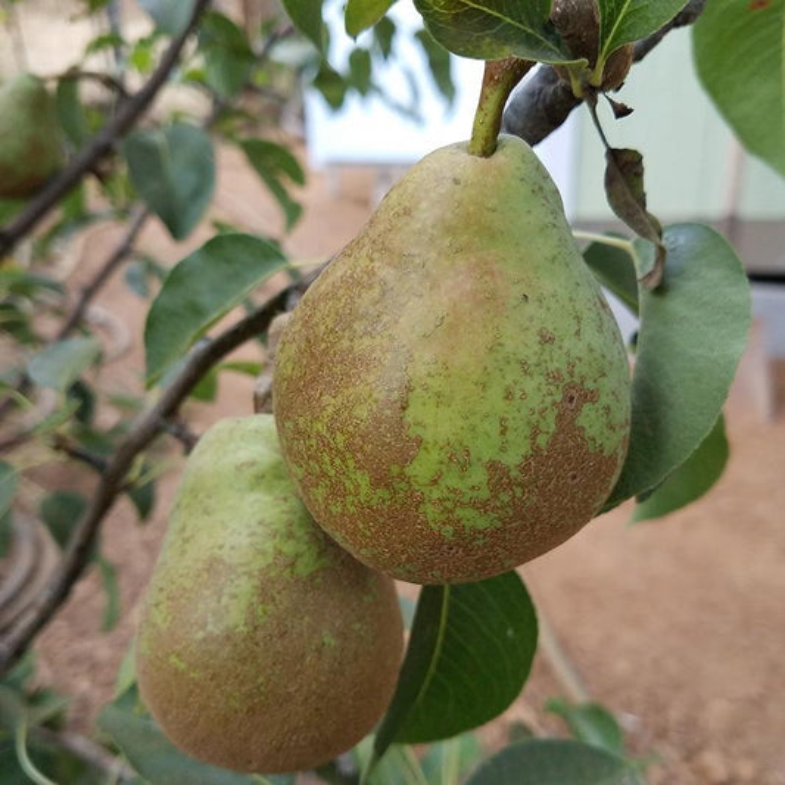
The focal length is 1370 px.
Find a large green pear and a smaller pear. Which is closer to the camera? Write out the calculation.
Large green pear: pixel (455, 376), depth ≈ 26.9 cm
Smaller pear: pixel (261, 617), depth ≈ 33.0 cm
Depths: 26.9 < 33.0
Answer: large green pear
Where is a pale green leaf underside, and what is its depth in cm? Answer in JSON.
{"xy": [684, 354], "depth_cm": 30.8}
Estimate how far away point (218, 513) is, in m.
0.35
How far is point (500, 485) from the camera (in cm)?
27.2
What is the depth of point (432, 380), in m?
0.27
